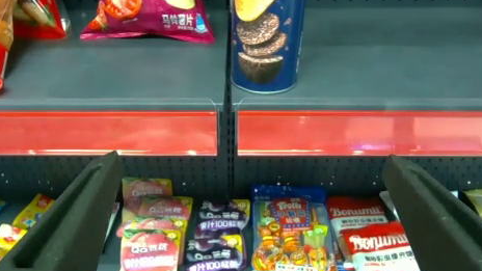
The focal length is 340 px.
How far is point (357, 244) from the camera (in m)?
0.641
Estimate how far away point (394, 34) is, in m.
0.428
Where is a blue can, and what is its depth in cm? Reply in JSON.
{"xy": [267, 7], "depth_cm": 26.6}
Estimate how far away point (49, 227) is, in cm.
8.8
